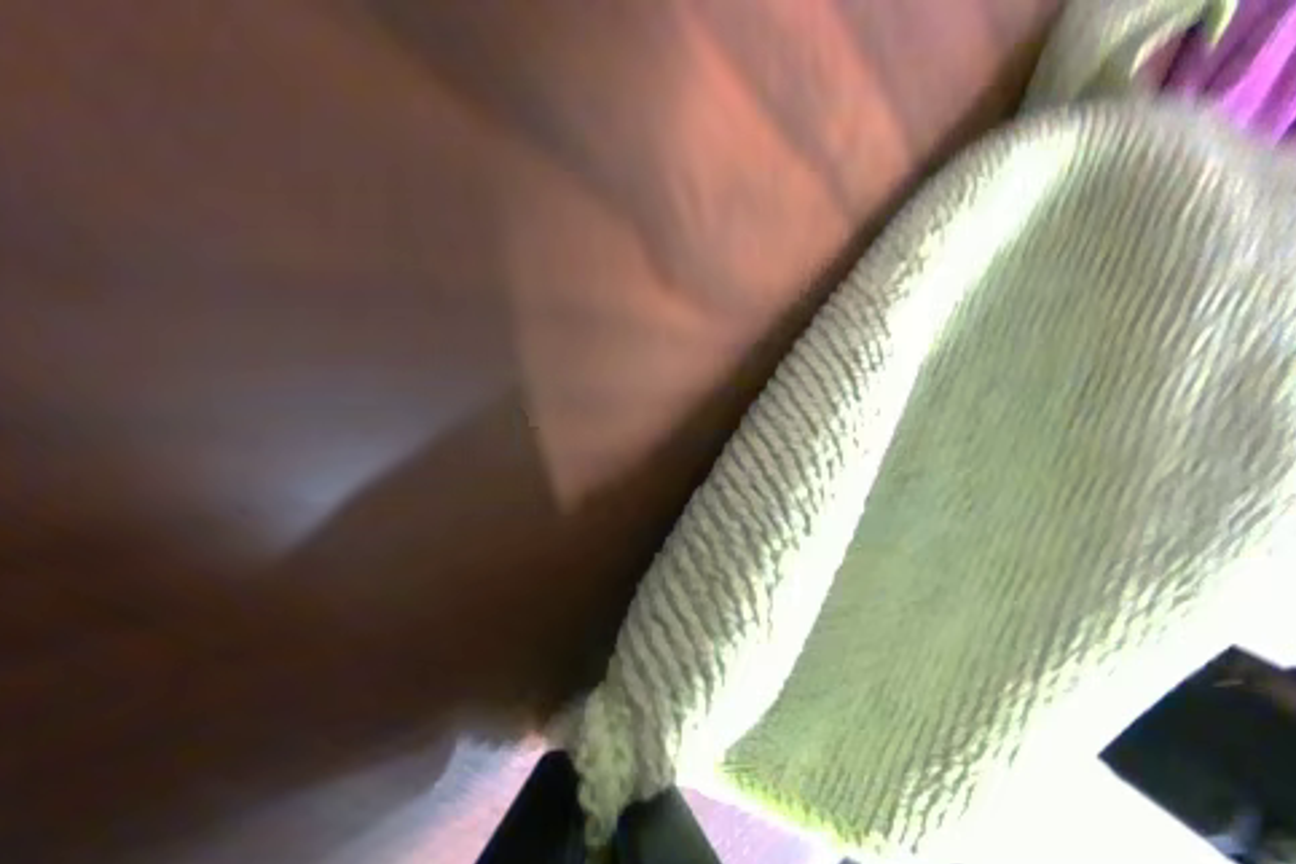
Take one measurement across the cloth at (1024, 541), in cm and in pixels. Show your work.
Real size ~ 7.9 cm
Edges: (854, 268), (1133, 715)
Apparent size = sqrt((1133 - 854)**2 + (715 - 268)**2) = 527 px
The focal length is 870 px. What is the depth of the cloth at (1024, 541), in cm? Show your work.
Depth = focal length * real size / apparent size = 870 * 7.9 / 527 = 13.0 cm
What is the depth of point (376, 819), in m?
0.088
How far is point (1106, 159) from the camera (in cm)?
14.5
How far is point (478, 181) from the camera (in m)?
0.061
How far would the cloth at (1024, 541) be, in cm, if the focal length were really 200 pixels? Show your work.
Depth = focal length * real size / apparent size = 200 * 7.9 / 527 = 3.0 cm
